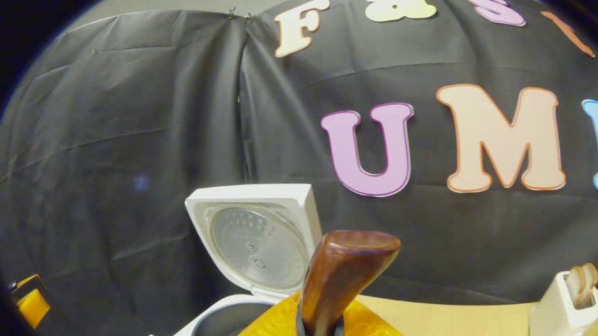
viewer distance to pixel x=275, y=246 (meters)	0.294
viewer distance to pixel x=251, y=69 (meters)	0.870
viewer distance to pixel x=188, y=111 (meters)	0.725
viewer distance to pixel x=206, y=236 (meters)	0.343
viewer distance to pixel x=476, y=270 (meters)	0.451
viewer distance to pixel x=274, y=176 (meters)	0.787
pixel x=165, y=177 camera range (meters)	0.641
